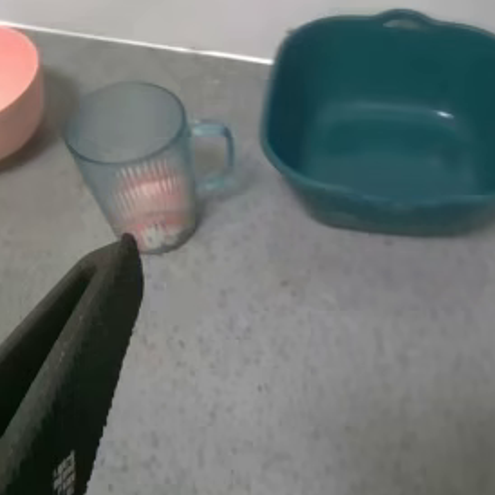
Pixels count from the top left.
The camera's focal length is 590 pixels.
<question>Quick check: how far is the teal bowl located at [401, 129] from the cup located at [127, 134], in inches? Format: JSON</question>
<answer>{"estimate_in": 10.0}</answer>
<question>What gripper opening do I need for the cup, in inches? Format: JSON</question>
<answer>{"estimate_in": 4.2}</answer>
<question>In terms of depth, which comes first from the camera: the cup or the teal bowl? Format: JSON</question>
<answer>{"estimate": "cup"}</answer>
